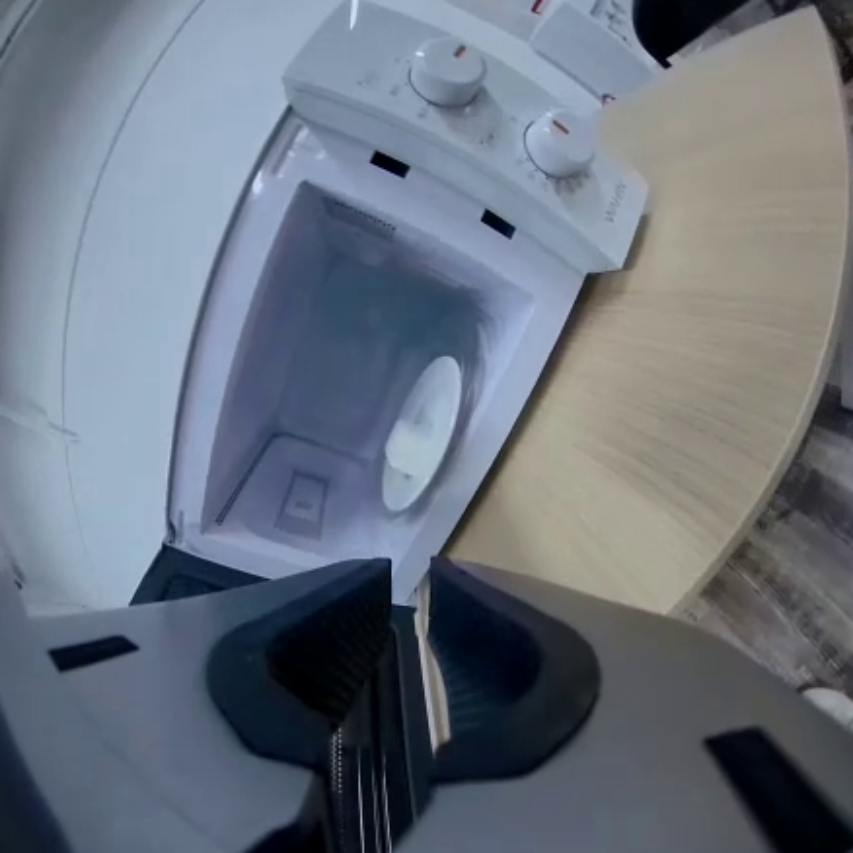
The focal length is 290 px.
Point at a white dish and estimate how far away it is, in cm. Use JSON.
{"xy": [423, 431], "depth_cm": 26.3}
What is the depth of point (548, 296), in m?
0.191
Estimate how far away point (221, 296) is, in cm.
15.2
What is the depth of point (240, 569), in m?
0.209
